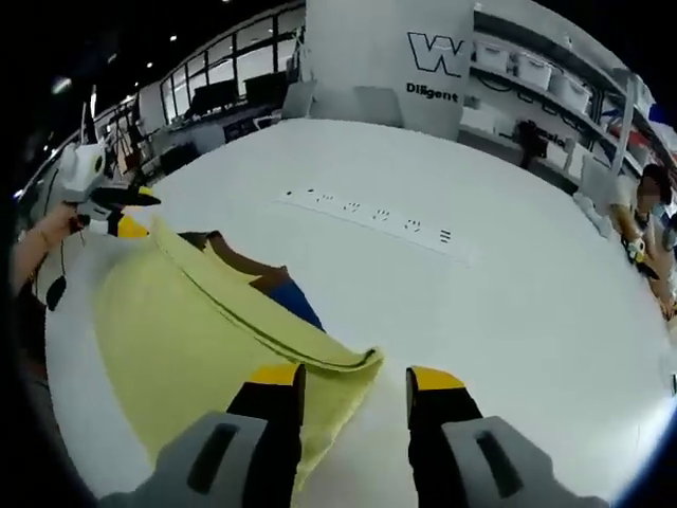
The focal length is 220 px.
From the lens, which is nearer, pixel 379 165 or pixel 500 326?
pixel 500 326

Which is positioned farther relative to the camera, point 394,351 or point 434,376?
point 394,351

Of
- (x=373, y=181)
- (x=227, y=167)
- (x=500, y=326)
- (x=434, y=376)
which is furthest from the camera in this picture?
(x=227, y=167)

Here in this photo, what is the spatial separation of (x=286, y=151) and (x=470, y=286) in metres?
0.371

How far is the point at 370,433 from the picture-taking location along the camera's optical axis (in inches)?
4.58

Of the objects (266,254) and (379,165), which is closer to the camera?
(266,254)

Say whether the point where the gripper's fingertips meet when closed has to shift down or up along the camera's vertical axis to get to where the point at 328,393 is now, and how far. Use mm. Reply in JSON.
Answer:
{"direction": "down", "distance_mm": 31}

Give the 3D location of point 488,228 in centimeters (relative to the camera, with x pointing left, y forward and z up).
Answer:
(-14.9, 20.7, 4.0)

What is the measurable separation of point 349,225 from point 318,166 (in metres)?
0.144

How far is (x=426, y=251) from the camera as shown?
0.198 metres

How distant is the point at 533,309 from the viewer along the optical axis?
14.8cm

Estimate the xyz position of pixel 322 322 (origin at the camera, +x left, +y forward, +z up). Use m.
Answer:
(0.022, 0.169, -0.045)

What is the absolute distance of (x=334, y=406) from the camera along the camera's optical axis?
12.6cm

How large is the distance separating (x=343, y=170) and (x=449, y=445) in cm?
31.4

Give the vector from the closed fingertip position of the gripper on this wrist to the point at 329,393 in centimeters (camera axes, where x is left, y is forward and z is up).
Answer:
(2.6, 0.4, -3.1)

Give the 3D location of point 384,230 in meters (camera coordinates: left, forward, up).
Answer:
(-0.034, 0.218, 0.034)

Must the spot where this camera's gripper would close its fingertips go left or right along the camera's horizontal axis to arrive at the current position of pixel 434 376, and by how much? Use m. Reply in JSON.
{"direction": "right", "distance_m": 0.027}

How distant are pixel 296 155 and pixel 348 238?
231 millimetres

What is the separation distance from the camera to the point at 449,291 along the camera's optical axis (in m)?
0.172

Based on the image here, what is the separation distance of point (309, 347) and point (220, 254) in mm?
152

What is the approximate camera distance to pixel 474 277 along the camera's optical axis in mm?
176

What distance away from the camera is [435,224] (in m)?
0.217

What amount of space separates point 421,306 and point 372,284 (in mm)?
44

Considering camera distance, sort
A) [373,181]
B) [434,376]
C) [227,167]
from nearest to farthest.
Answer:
[434,376] < [373,181] < [227,167]

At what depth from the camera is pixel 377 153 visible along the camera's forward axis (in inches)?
12.53

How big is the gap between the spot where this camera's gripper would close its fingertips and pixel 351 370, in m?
0.022

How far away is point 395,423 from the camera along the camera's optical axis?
118 mm
